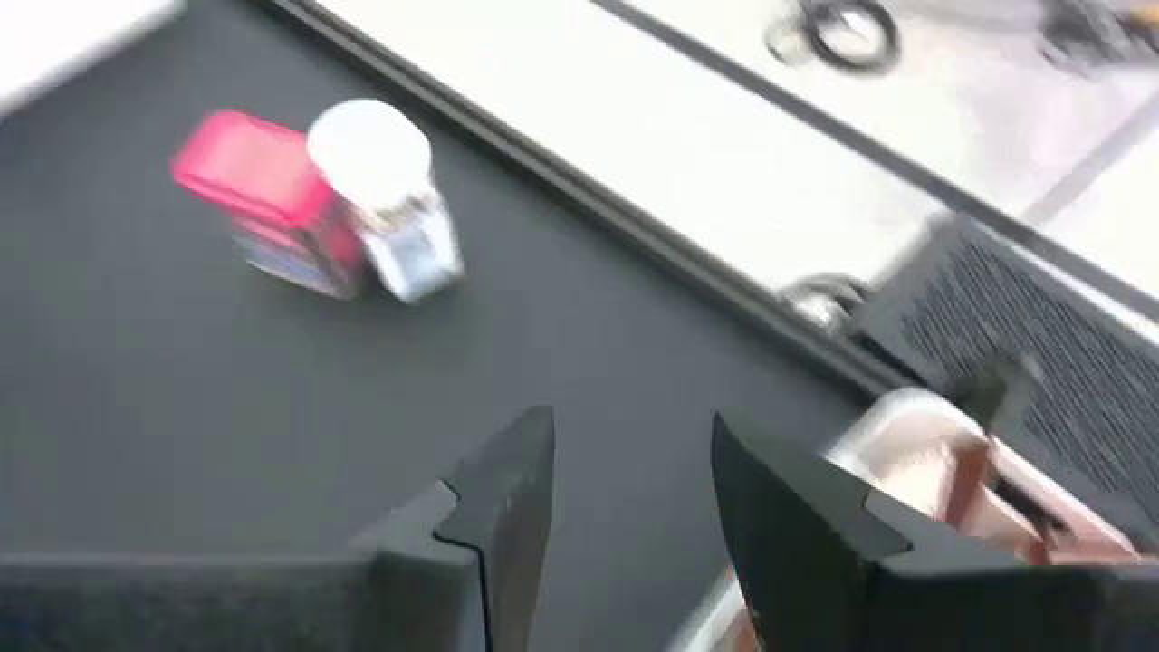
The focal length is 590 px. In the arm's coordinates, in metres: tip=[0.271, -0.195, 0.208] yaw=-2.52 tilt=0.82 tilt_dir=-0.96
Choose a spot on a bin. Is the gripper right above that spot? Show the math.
Bin: at (942, 480)
Spot straight below the gripper: (595, 547)
Error right in the image ≈ 0.123 m
Error up in the image ≈ 0.013 m
Image right, in the arm's axes = (cos(yaw), sin(yaw)) = (cos(-2.52), sin(-2.52)) = (-0.813, -0.582)
Image up, in the arm's axes = (-sin(yaw), cos(yaw)) = (0.582, -0.813)
Move = error right * image right + error up * image up = 0.123 * (-0.813, -0.582) + 0.013 * (0.582, -0.813) = (-0.092, -0.082) m
New position = tip + move = (0.271, -0.195) + (-0.092, -0.082) = (0.179, -0.277) m
Length of the move = sqrt((-0.092)^2 + (-0.082)^2) = 0.123 m
Lined up (within 0.02 m)? 0.123 >= 0.02, so no
